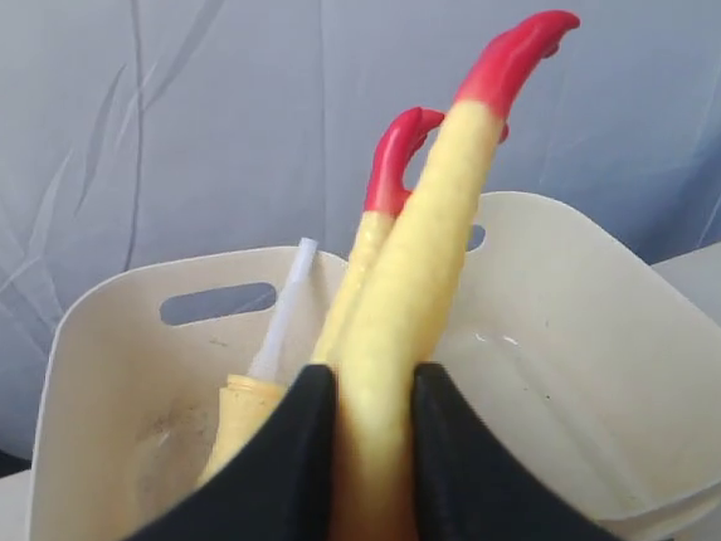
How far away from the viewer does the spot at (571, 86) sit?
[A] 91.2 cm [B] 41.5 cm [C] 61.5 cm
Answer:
C
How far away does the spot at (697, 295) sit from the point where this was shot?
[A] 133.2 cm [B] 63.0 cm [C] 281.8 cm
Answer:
B
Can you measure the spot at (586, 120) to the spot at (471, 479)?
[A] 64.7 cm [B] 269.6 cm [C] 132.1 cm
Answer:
A
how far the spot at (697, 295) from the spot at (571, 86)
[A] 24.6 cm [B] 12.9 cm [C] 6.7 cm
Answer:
A
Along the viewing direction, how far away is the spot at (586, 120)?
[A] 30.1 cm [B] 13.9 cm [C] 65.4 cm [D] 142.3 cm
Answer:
C
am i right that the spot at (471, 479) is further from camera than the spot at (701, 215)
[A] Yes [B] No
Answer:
B
